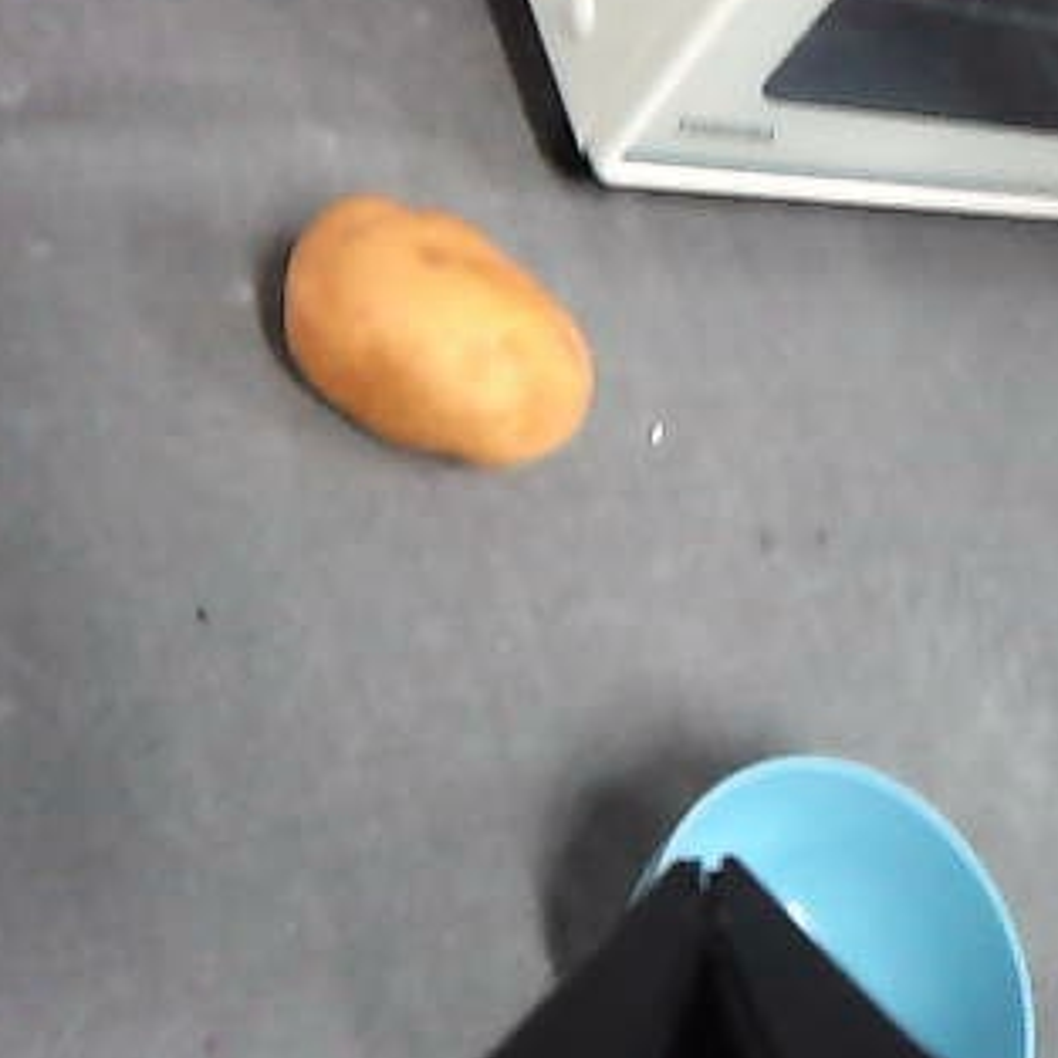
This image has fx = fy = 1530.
Moving the bowl at (870, 870) over to the potato requires a horizontal shift in the frame to the left.
Considering only the image's vertical axis, the way the potato lies from the bowl at (870, 870) is up.
